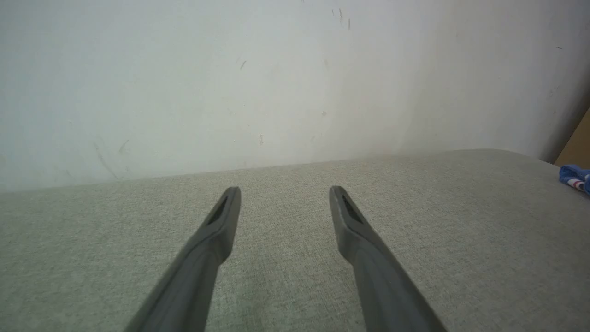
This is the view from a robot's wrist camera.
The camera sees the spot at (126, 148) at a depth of thirty-eight centimetres.
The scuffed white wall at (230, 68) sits thirty-seven centimetres from the camera.
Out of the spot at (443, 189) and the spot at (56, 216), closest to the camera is the spot at (56, 216).
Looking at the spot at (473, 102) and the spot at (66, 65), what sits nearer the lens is the spot at (66, 65).
